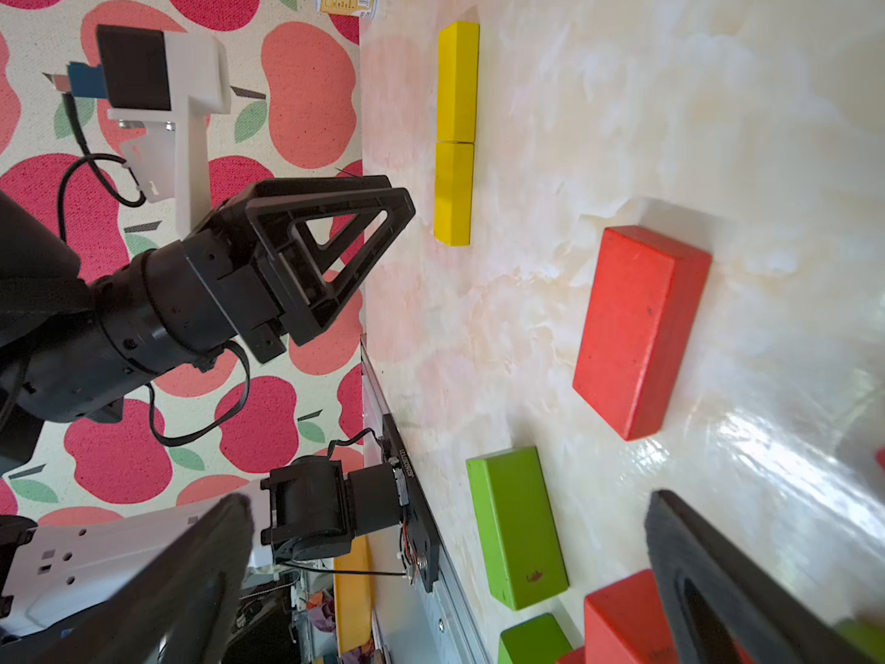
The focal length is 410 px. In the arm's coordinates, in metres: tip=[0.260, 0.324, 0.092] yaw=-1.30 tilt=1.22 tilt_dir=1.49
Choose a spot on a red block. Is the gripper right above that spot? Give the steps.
Red block: pixel (652, 272)
Spot straight below the gripper: (703, 449)
Gap right in the image ≈ -0.008 m
Gap up in the image ≈ 0.050 m
Image right, in the arm's axes = (cos(yaw), sin(yaw)) = (cos(-1.30), sin(-1.30)) = (0.267, -0.964)
Image up, in the arm's axes = (-sin(yaw), cos(yaw)) = (0.964, 0.267)
Move = gap right * image right + gap up * image up = -0.008 * (0.267, -0.964) + 0.050 * (0.964, 0.267) = (0.046, 0.021) m
Goal = tip + move = (0.260, 0.324) + (0.046, 0.021) = (0.306, 0.345) m
Distance to move = sqrt(0.046^2 + 0.021^2) = 0.051 m
Lined up (within 0.02 m)? 0.051 >= 0.02, so no
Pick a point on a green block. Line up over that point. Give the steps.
Green block: pixel (512, 508)
Spot straight below the gripper: (703, 449)
Gap right in the image ≈ -0.077 m
Gap up in the image ≈ -0.063 m
Image right, in the arm's axes = (cos(yaw), sin(yaw)) = (cos(-1.30), sin(-1.30)) = (0.267, -0.964)
Image up, in the arm's axes = (-sin(yaw), cos(yaw)) = (0.964, 0.267)
Move = gap right * image right + gap up * image up = -0.077 * (0.267, -0.964) + (-0.063) * (0.964, 0.267) = (-0.081, 0.057) m
Goal = tip + move = (0.260, 0.324) + (-0.081, 0.057) = (0.179, 0.381) m
Distance to move = sqrt((-0.081)^2 + 0.057^2) = 0.099 m
Lined up to begin with (within 0.02 m)? 0.099 >= 0.02, so no
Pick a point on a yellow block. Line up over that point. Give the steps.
Yellow block: pixel (459, 37)
Spot straight below the gripper: (703, 449)
Gap right in the image ≈ -0.147 m
Gap up in the image ≈ 0.160 m
Image right, in the arm's axes = (cos(yaw), sin(yaw)) = (cos(-1.30), sin(-1.30)) = (0.267, -0.964)
Image up, in the arm's axes = (-sin(yaw), cos(yaw)) = (0.964, 0.267)
Move = gap right * image right + gap up * image up = -0.147 * (0.267, -0.964) + 0.160 * (0.964, 0.267) = (0.115, 0.184) m
Goal = tip + move = (0.260, 0.324) + (0.115, 0.184) = (0.375, 0.508) m
Distance to move = sqrt(0.115^2 + 0.184^2) = 0.217 m
Lined up to begin with (within 0.02 m)? 0.217 >= 0.02, so no
